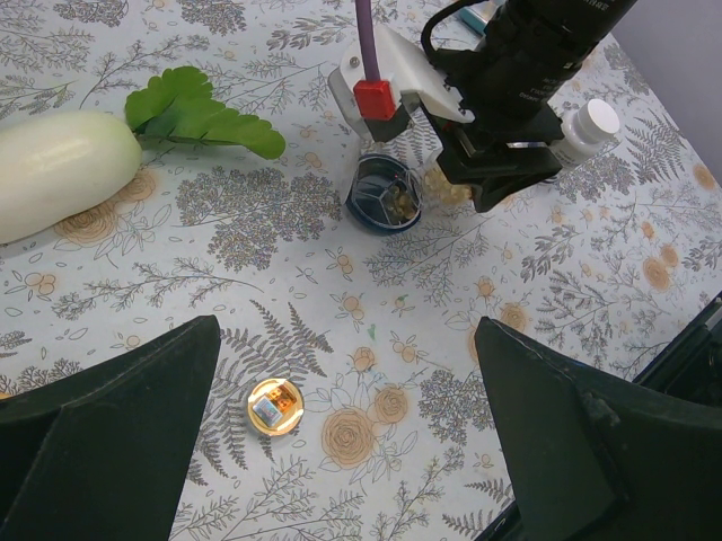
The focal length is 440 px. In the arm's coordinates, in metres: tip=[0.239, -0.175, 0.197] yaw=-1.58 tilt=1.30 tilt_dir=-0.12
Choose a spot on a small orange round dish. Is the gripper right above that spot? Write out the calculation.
Small orange round dish: at (275, 407)
Where the gripper would land: (258, 393)
Offset right in the image ~ 0.012 m
Offset up in the image ~ -0.009 m
Image right, in the arm's axes = (cos(yaw), sin(yaw)) = (cos(-1.58), sin(-1.58)) = (-0.009, -1.000)
Image up, in the arm's axes = (-sin(yaw), cos(yaw)) = (1.000, -0.009)
Move = offset right * image right + offset up * image up = 0.012 * (-0.009, -1.000) + (-0.009) * (1.000, -0.009) = (-0.009, -0.012) m
Target = tip + move = (0.239, -0.175) + (-0.009, -0.012) = (0.230, -0.187) m
Length of the move = sqrt((-0.009)**2 + (-0.012)**2) = 0.015 m
Lined up (within 0.02 m)? 0.015 < 0.02, so yes
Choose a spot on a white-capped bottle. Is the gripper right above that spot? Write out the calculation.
White-capped bottle: at (589, 122)
Where the gripper would land: (258, 393)
Offset right in the image ~ 0.263 m
Offset up in the image ~ 0.244 m
Image right, in the arm's axes = (cos(yaw), sin(yaw)) = (cos(-1.58), sin(-1.58)) = (-0.009, -1.000)
Image up, in the arm's axes = (-sin(yaw), cos(yaw)) = (1.000, -0.009)
Move = offset right * image right + offset up * image up = 0.263 * (-0.009, -1.000) + 0.244 * (1.000, -0.009) = (0.242, -0.265) m
Target = tip + move = (0.239, -0.175) + (0.242, -0.265) = (0.481, -0.440) m
Length of the move = sqrt(0.242**2 + (-0.265)**2) = 0.359 m
Lined up (within 0.02 m)? 0.359 >= 0.02, so no
